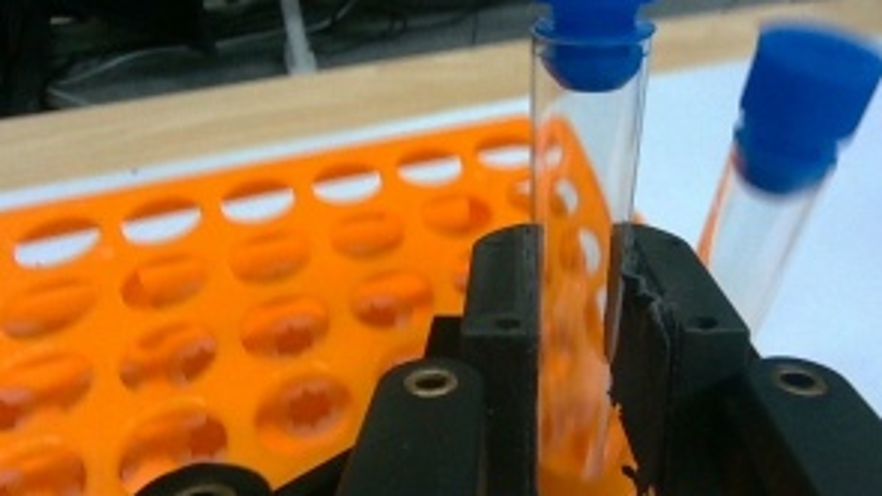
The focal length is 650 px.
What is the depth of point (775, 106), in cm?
8.1
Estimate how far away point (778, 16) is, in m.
0.437
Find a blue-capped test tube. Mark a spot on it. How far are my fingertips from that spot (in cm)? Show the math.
Where the fingertips would meet: pixel (574, 298), depth: about 11.2 cm
Blue-capped test tube: pixel (814, 73), depth: about 7.8 cm
Ahead = object depth - fingertip depth = 7.8 - 11.2 = -3.4 cm
Right of the fingertips: about 2.6 cm
Down from the fingertips: about -2.9 cm
Distance = sqrt(ahead^2 + right^2 + down^2) = sqrt((-3.4)^2 + 2.6^2 + (-2.9)^2) = 5.2 cm
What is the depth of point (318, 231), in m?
0.155
